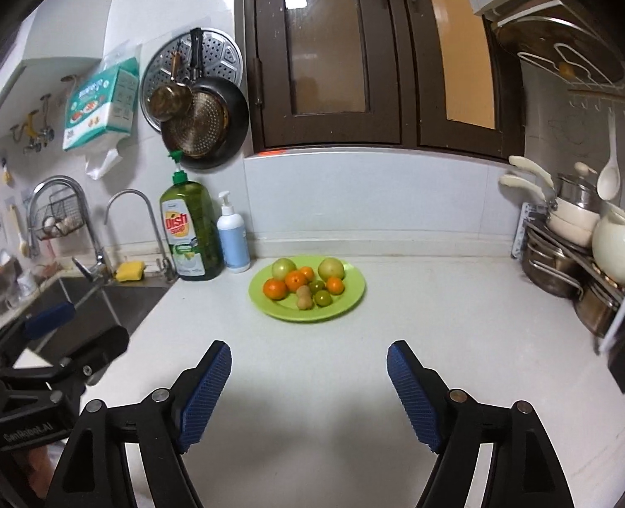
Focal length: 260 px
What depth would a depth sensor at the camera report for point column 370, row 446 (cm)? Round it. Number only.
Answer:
22
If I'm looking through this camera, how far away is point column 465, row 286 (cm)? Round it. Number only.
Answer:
48
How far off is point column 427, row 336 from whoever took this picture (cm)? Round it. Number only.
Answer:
36
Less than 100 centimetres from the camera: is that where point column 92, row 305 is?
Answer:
Yep.
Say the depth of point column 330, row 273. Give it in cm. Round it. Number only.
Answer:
49
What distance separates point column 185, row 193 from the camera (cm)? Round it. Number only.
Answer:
47
